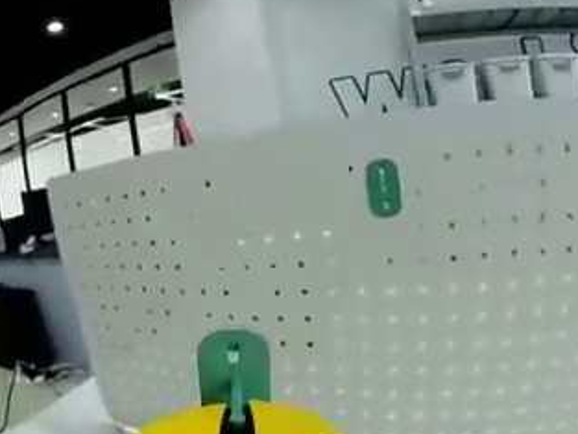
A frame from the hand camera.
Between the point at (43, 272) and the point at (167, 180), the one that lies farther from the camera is the point at (43, 272).
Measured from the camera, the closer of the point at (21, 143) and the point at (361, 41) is the point at (361, 41).
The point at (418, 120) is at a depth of 27.9 cm.
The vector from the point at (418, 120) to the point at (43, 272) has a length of 243.5 cm.
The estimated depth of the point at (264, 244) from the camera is 34.0 cm.
